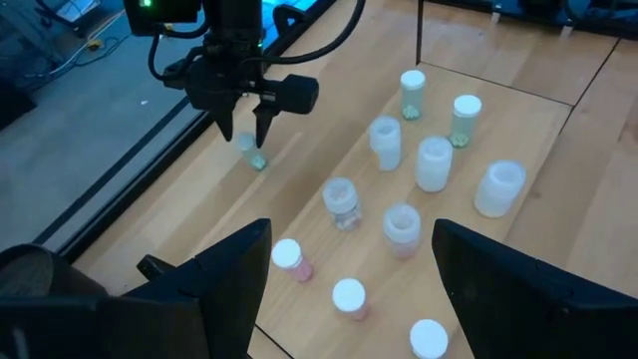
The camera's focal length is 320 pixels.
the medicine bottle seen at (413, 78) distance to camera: 37 cm
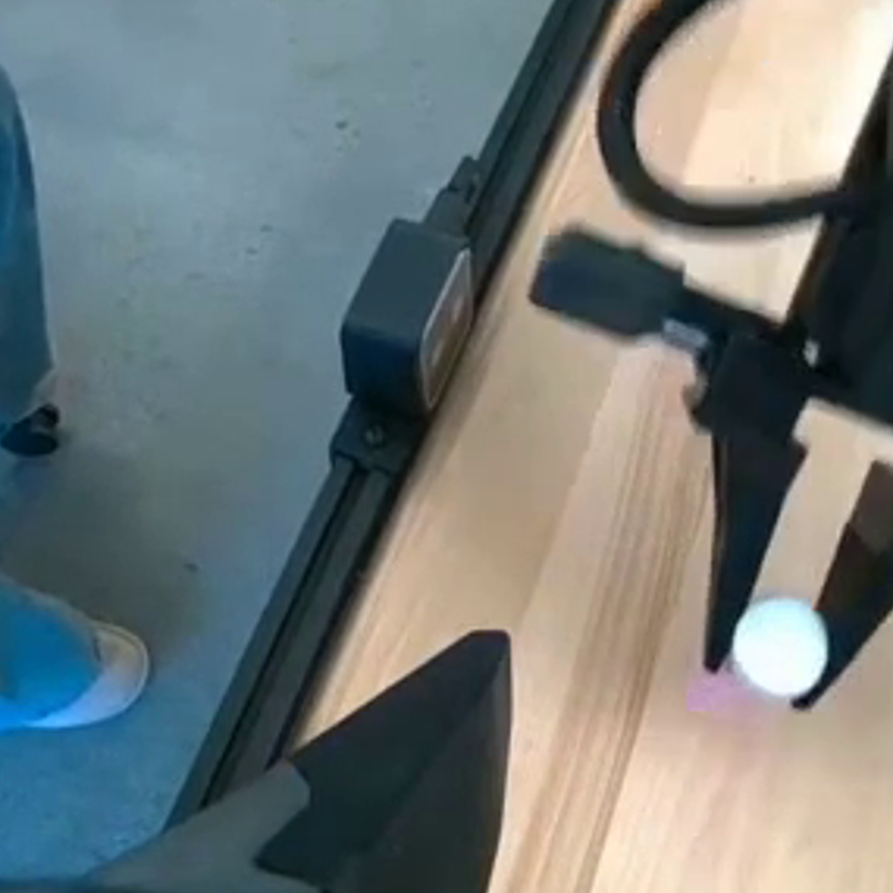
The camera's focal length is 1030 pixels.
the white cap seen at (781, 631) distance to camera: 27 cm
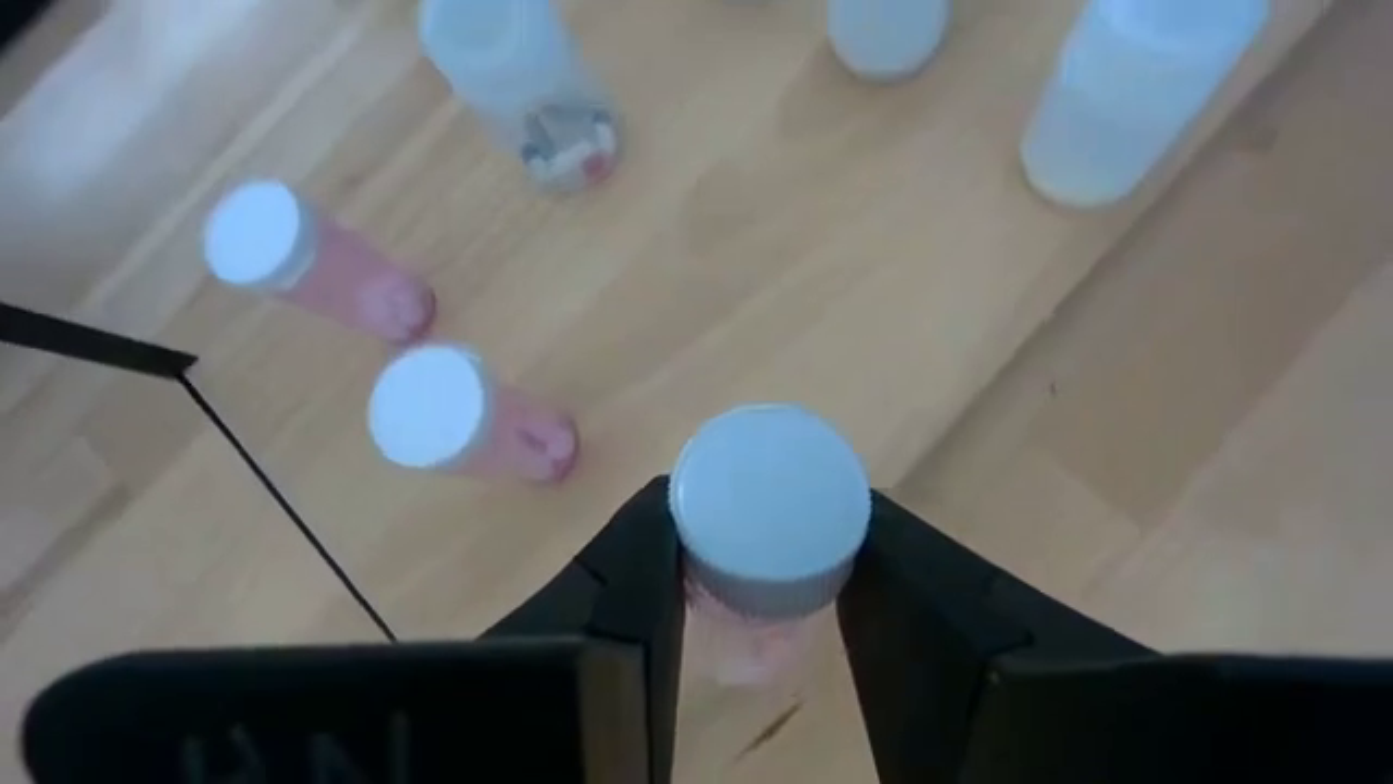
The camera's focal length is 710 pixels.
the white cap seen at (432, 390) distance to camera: 15 cm
